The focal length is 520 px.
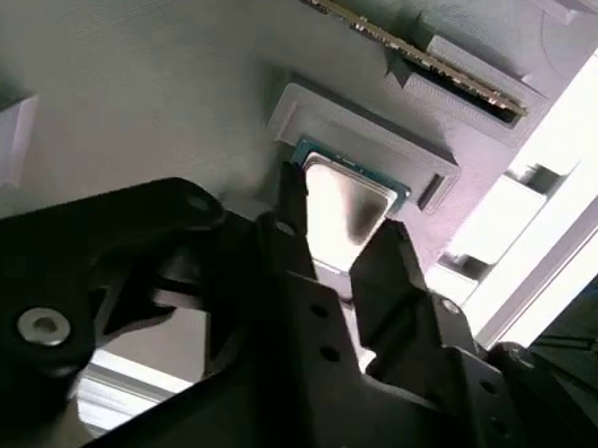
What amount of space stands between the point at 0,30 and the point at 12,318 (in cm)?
12.0

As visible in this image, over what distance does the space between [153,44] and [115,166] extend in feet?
0.138

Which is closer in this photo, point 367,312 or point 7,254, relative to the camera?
point 7,254

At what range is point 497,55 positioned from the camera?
15.1 centimetres

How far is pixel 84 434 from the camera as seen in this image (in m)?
0.068

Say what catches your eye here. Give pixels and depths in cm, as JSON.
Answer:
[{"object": "cpu", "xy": [339, 205], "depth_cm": 16.0}, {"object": "memory stick", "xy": [404, 54], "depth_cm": 13.2}]

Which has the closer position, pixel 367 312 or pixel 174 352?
pixel 367 312

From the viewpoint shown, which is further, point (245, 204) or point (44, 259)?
point (245, 204)

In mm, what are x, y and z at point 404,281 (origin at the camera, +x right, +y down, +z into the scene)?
(26, 15, 130)

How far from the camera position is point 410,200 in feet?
0.539

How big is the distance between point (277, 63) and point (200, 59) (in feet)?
0.074

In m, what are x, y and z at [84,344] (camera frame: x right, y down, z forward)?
(-0.029, 0.016, 0.069)

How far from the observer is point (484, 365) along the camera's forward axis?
97mm

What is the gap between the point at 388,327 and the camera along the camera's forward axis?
0.130 meters

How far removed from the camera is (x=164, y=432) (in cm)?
6.4

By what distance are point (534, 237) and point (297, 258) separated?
0.375 ft

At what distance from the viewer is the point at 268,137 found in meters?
0.165

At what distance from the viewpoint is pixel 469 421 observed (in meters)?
0.081
